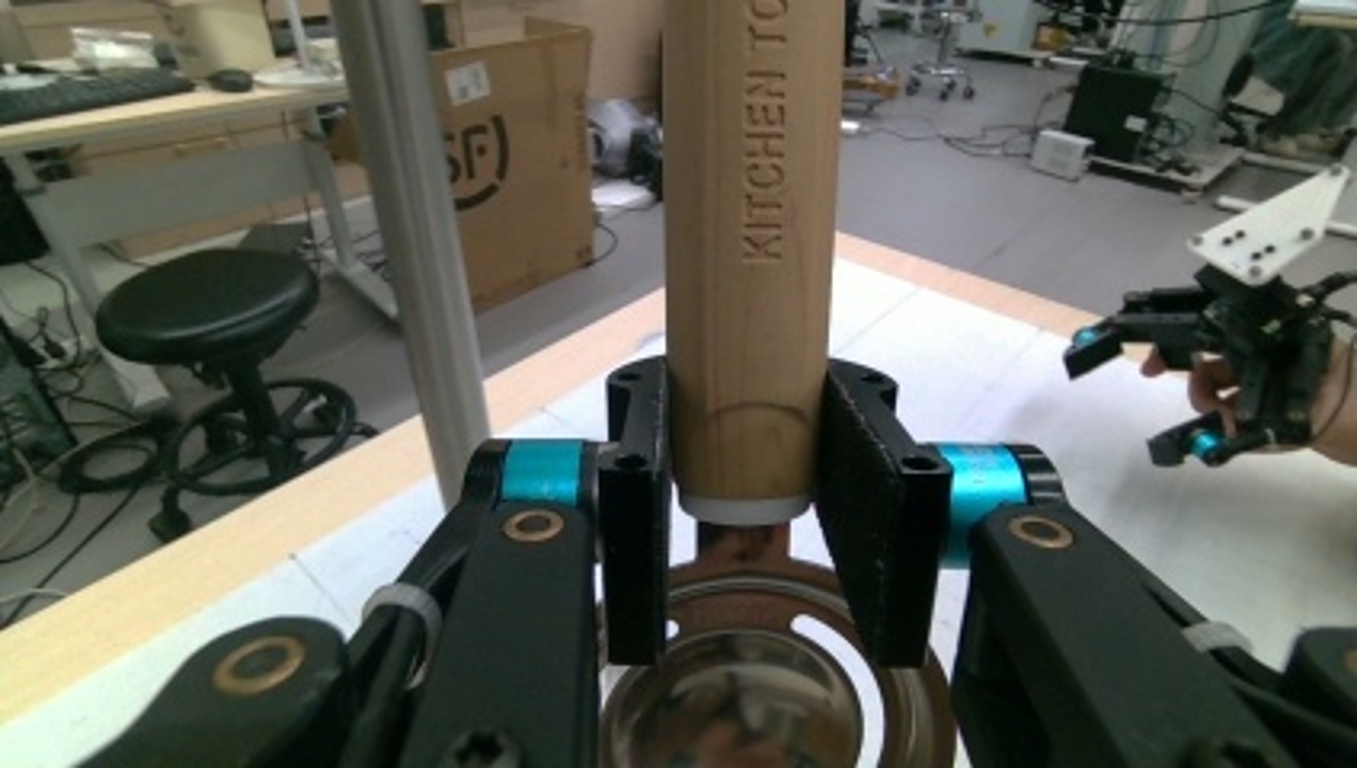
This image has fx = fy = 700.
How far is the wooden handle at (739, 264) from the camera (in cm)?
9.4
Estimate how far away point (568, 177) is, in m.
1.97
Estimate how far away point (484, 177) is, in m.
1.76
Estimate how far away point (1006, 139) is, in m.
3.45
